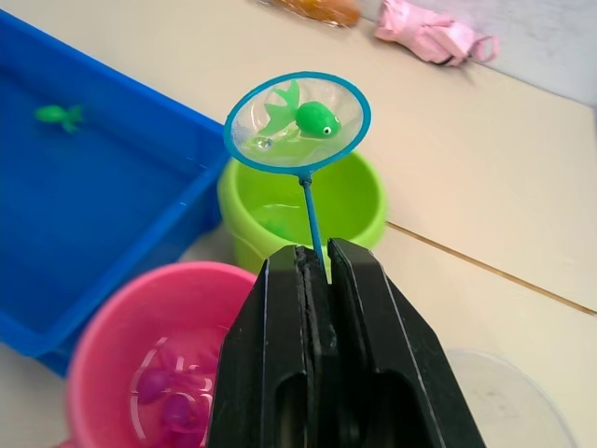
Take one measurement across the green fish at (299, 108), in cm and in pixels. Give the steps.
Actual size: about 3.4 cm
Endpoints: (265, 107), (329, 110)
Size in the image = sqrt((329 - 265)^2 + (110 - 107)^2) = 64 px
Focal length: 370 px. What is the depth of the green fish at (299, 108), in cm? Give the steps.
Depth = focal length * actual size / size in the image = 370 * 3.4 / 64 = 19.7 cm
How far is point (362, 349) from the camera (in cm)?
6.0
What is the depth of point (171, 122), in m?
0.281
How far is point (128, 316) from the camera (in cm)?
17.6
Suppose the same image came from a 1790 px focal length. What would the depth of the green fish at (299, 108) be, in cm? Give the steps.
Depth = focal length * actual size / size in the image = 1790 * 3.4 / 64 = 95.1 cm
